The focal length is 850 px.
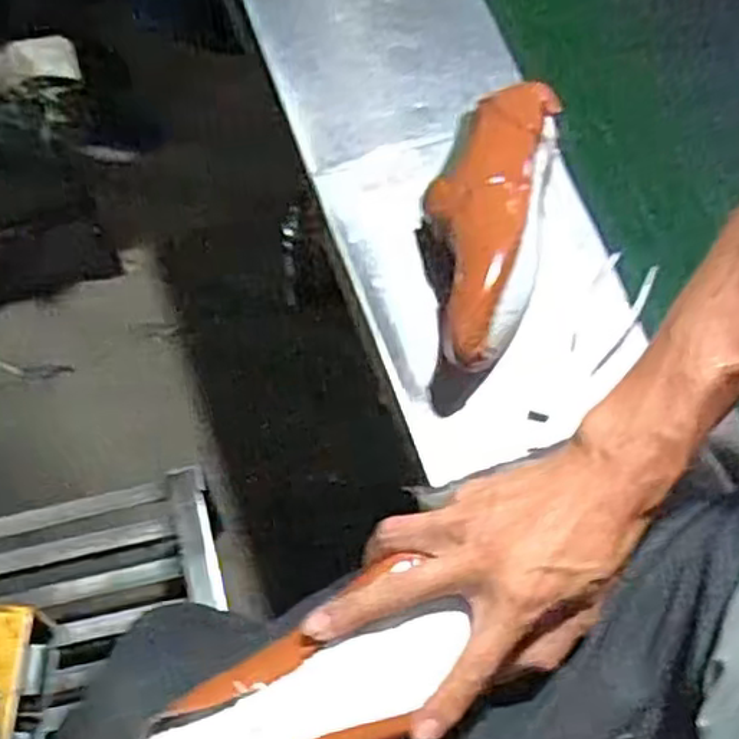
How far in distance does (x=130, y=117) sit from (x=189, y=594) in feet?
2.521

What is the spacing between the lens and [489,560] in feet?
1.434

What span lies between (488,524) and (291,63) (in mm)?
584

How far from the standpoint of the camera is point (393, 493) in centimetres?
137.7

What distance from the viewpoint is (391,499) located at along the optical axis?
137.8 centimetres

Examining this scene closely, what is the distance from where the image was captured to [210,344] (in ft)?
4.697

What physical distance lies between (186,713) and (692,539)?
0.310 meters

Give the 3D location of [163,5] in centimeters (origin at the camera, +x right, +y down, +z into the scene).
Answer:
(-28.8, -48.3, 127.8)

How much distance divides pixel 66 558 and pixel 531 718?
0.810m

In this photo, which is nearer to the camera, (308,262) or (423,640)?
(423,640)

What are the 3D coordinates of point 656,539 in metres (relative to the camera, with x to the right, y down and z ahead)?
(0.173, 0.107, 0.515)

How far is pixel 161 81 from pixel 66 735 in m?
0.981

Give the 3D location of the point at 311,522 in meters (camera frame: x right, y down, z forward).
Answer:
(-0.094, 0.251, 1.333)

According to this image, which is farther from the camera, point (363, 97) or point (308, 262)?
point (308, 262)

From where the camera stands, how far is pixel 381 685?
0.444 metres

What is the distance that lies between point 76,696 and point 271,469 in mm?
486

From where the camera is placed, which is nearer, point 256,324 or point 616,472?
point 616,472

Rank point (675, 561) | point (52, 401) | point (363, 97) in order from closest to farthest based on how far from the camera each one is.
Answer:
point (675, 561) → point (363, 97) → point (52, 401)

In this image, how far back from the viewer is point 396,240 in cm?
80.2

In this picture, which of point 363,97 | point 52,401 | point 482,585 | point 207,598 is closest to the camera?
point 482,585

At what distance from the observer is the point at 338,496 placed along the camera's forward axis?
53.53 inches

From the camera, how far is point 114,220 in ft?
5.317

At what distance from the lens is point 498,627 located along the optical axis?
0.423 meters
